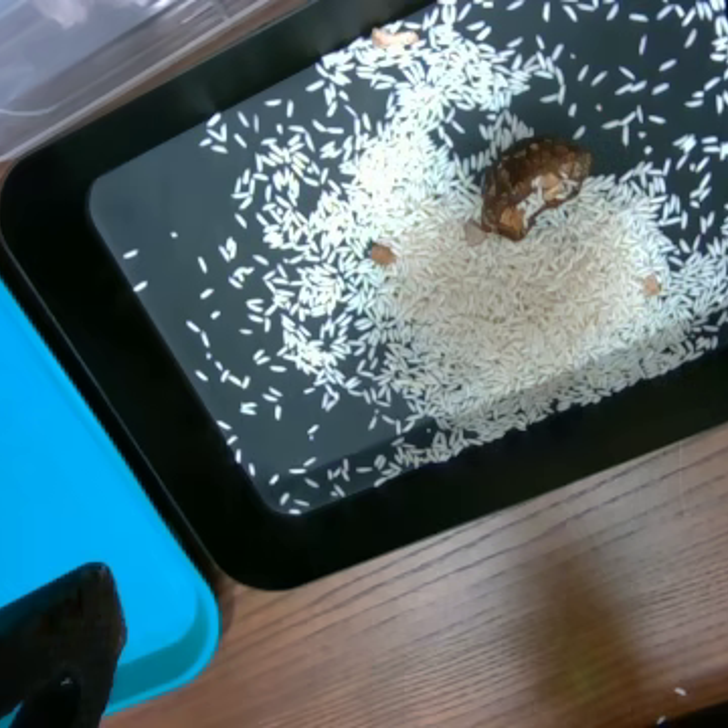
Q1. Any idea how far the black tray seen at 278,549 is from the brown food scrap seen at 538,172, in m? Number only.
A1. 0.191

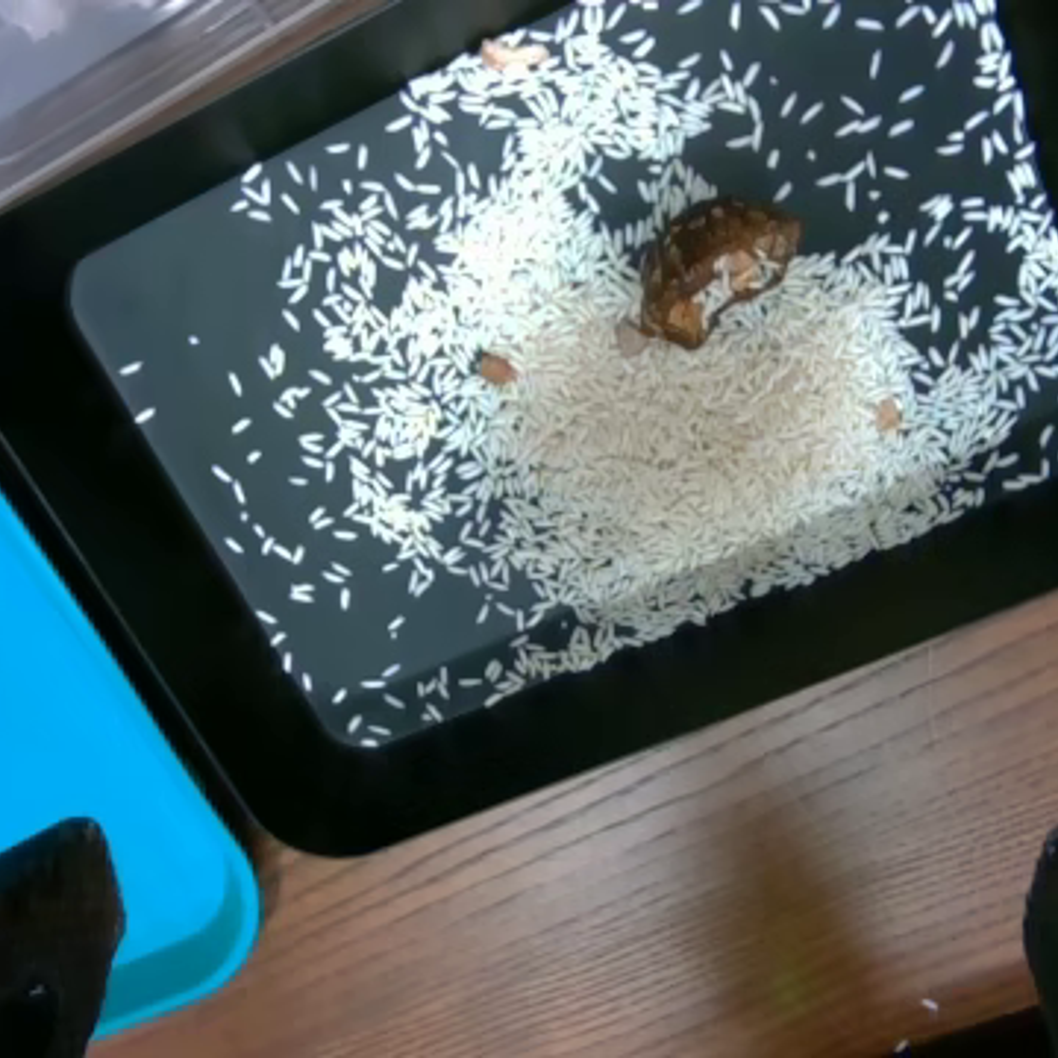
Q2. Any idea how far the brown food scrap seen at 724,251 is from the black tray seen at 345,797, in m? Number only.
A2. 0.191

